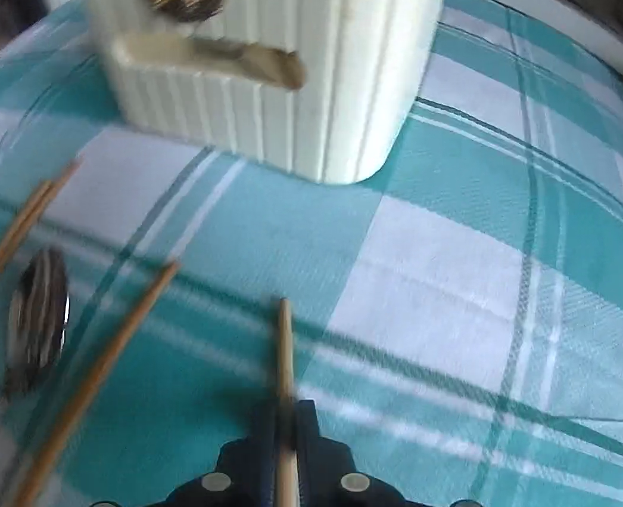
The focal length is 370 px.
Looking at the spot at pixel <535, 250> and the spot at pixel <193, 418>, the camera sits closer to the spot at pixel <193, 418>.
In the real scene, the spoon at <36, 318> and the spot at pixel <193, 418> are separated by 73 millimetres, point to point.
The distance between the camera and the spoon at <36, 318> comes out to 109 millimetres.
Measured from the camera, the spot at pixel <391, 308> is 143 millimetres away.
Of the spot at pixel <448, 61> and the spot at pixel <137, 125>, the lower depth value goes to the spot at pixel <137, 125>.
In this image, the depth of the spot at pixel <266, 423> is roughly 95 millimetres.
